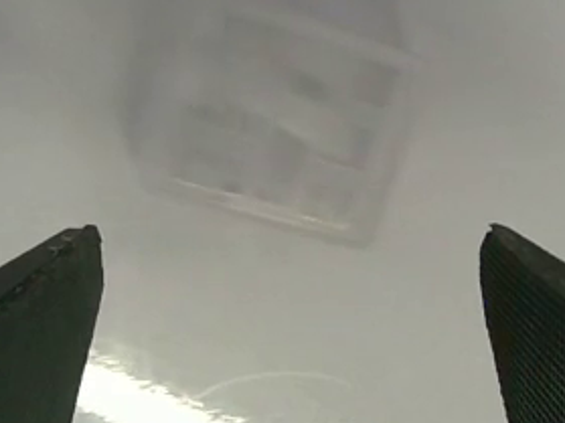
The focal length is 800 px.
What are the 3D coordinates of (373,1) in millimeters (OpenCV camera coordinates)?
(23, -53, 194)

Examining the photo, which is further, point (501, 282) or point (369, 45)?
point (369, 45)

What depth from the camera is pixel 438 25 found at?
0.199 m

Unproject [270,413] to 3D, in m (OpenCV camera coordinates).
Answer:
(-0.003, 0.054, 0.220)

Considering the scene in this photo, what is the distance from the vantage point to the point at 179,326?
0.681 feet

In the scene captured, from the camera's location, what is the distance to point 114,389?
0.209 metres

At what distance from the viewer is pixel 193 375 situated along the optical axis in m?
0.212

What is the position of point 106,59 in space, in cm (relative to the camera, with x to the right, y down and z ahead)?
(-4.1, -3.6, 18.5)

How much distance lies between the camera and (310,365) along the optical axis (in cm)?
21.9

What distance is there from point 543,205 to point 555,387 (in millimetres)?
119

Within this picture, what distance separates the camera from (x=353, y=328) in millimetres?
218

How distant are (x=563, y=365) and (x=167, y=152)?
0.375 ft

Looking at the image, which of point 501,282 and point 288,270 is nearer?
point 501,282

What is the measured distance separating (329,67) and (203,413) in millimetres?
97

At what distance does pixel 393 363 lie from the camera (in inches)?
8.82

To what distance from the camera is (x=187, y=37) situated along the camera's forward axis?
18.7 centimetres

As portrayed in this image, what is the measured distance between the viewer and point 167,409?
21.4 centimetres

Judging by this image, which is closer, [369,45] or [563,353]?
[563,353]

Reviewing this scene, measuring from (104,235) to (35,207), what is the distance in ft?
0.058

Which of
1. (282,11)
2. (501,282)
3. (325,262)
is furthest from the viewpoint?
(325,262)

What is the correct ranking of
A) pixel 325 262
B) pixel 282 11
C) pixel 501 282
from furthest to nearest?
pixel 325 262 → pixel 282 11 → pixel 501 282

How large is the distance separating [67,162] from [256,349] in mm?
70
